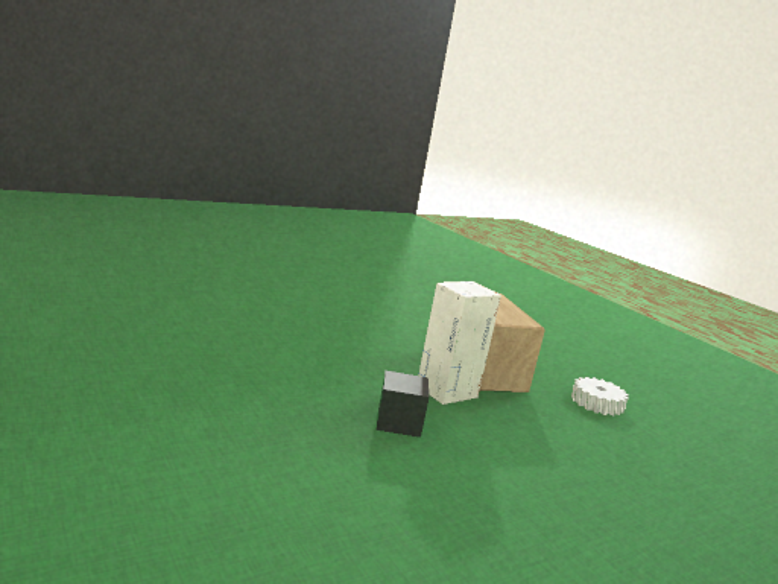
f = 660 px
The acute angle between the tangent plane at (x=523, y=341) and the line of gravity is 0 degrees.
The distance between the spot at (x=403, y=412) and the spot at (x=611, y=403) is 7.2 in.
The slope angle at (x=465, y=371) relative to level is 90 degrees.
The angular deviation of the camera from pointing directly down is 73 degrees.
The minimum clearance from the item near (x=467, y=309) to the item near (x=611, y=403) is 3.3 in.
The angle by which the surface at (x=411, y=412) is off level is 90 degrees.
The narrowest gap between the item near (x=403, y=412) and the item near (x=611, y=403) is 5.5 in.
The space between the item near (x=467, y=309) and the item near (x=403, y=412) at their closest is 1.1 in.
